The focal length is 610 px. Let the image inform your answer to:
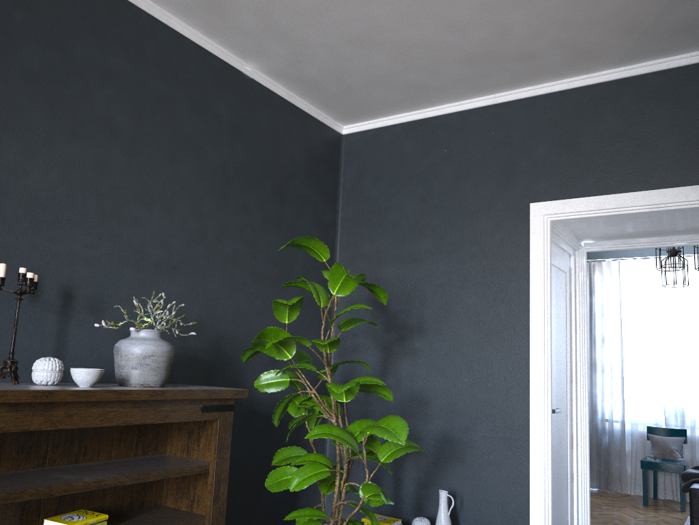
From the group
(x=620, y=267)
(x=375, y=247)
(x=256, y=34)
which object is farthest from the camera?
(x=620, y=267)

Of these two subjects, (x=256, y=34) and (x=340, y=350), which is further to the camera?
(x=340, y=350)

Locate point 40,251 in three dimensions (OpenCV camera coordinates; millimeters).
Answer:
(-1247, -82, 2443)

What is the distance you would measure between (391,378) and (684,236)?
2092 mm

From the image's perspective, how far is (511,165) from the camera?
364 cm

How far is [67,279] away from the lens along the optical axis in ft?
8.32

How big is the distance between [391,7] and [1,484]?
101 inches

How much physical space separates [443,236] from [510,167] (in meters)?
0.58

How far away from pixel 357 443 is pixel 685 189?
2.08 m

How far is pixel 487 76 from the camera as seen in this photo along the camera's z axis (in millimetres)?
3532

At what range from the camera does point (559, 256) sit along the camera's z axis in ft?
12.8

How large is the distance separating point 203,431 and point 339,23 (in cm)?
210

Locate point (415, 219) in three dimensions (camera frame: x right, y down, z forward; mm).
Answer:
(429, -345, 3941)

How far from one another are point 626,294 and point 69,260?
6.67 m

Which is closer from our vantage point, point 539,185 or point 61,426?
point 61,426

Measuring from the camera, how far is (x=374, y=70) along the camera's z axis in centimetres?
352

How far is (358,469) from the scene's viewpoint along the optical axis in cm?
388

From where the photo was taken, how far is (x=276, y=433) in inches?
142

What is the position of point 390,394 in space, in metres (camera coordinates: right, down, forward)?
(0.20, 0.58, 2.89)

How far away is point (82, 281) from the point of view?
2.59 m

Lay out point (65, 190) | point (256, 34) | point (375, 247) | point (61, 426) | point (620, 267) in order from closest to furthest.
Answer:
1. point (61, 426)
2. point (65, 190)
3. point (256, 34)
4. point (375, 247)
5. point (620, 267)

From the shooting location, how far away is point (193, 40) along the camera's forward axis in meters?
3.19

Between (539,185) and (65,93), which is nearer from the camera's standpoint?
(65,93)
